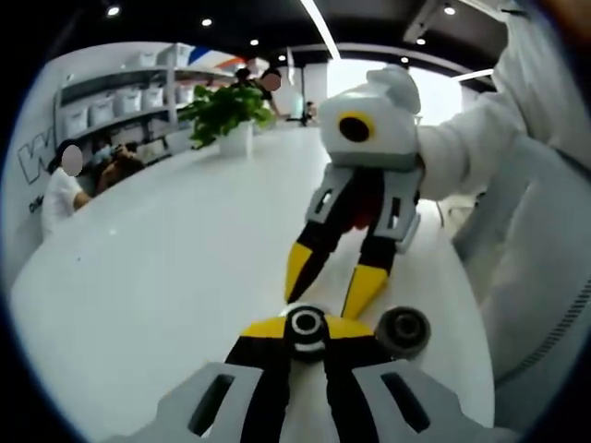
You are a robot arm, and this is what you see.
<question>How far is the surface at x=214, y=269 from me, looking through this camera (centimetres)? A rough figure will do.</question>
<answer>19 centimetres.</answer>
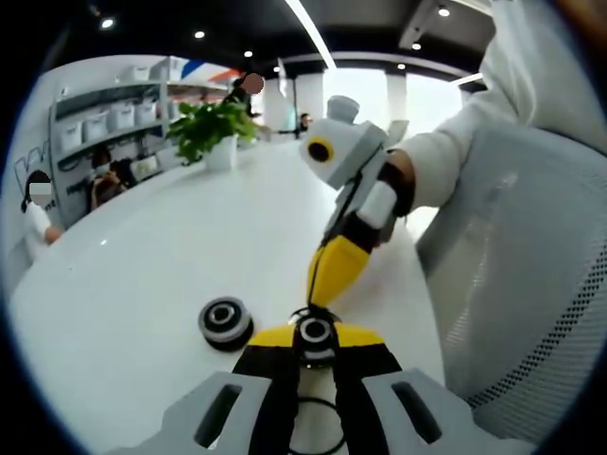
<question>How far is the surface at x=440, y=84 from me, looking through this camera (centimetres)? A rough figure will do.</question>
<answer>309 centimetres.</answer>
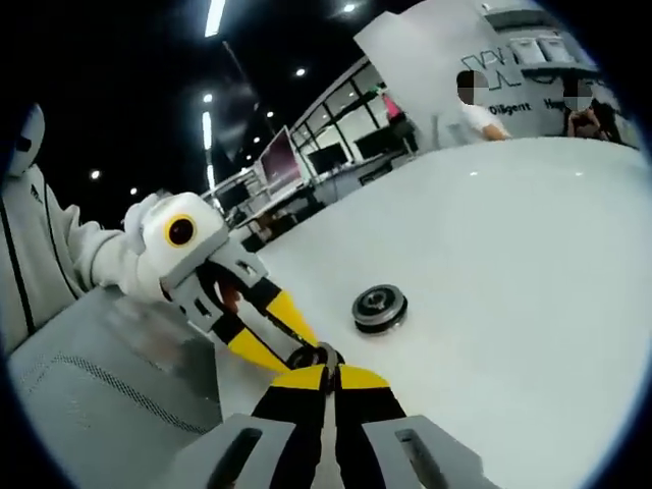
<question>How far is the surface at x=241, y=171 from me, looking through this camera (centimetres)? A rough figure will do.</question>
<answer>438 centimetres.</answer>
